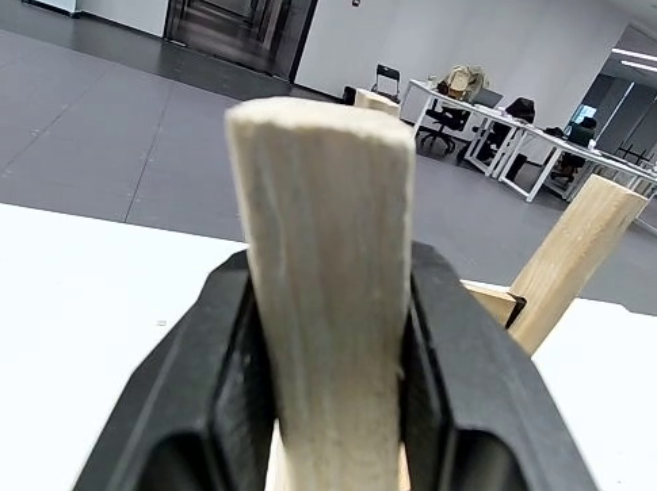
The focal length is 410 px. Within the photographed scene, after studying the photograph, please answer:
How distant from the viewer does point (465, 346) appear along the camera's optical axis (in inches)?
2.39

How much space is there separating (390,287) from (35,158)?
1.92 m

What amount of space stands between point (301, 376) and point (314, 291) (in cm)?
1.7

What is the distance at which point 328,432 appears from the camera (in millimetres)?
77

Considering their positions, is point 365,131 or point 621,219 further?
point 621,219

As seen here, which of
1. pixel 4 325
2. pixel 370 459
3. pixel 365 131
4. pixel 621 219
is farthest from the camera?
pixel 4 325

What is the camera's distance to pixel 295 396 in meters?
0.07

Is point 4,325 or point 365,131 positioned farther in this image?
point 4,325

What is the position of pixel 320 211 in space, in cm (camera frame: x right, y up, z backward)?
(-0.1, 0.5, -6.3)

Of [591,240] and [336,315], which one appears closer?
[336,315]

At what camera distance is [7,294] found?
0.32 meters

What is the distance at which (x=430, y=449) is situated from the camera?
60 millimetres

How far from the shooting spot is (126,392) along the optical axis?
6.1 centimetres

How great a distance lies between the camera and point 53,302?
1.062 ft

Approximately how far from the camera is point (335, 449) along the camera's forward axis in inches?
3.11

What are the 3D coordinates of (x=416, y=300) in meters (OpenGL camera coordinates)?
(0.015, -0.009, -0.069)

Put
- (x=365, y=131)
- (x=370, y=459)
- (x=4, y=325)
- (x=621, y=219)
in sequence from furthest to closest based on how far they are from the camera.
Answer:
(x=4, y=325), (x=621, y=219), (x=370, y=459), (x=365, y=131)

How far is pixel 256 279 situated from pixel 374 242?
0.067 feet

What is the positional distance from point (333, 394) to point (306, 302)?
0.062 feet

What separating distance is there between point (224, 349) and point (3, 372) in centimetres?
28.0

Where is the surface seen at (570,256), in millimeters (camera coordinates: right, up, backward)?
(112, -5, -182)

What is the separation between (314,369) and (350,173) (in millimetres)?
35

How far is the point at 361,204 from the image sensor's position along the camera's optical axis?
62mm
